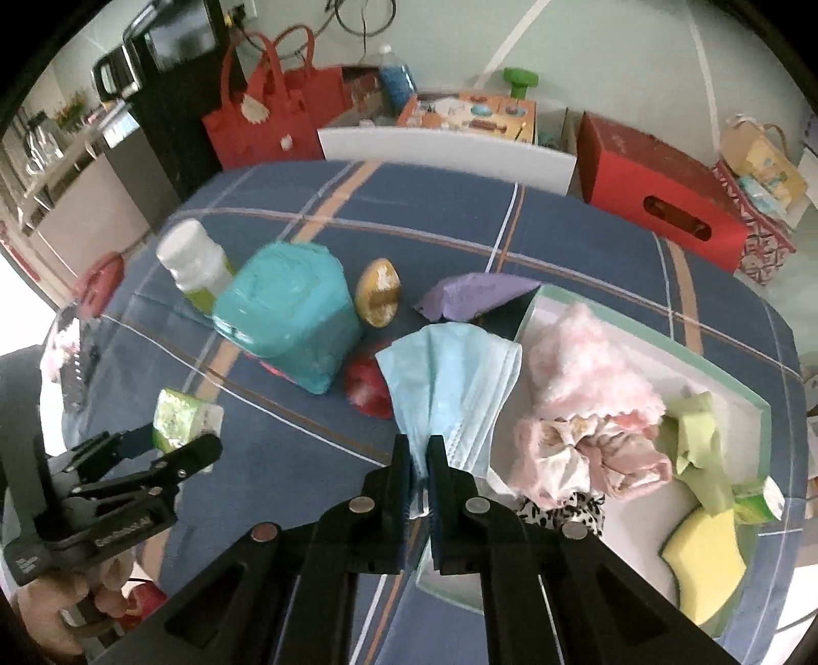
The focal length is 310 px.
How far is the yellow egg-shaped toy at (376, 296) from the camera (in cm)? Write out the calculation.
Physical size ≈ 5.4 cm
Edge pixels: (370, 326), (385, 258)
Size in pixels = √((385 − 370)² + (326 − 258)²) = 70 px
Depth = focal length × physical size ÷ size in pixels = 310 × 5.4 ÷ 70 = 23.9 cm
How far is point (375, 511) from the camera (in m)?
0.076
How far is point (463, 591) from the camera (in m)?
0.163
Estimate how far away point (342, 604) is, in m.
0.045
